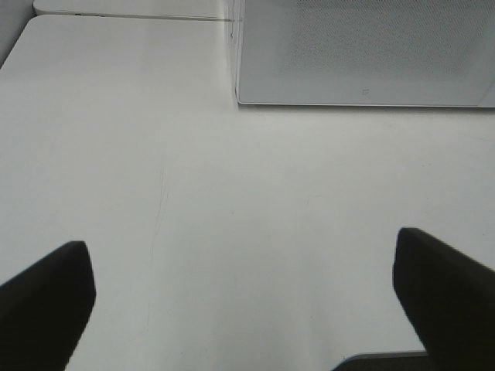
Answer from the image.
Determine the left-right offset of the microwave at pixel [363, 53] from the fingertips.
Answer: Right 15.4 cm
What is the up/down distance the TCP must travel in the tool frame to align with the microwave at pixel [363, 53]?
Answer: Up 3.6 cm
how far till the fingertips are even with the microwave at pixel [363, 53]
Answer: 40.0 cm
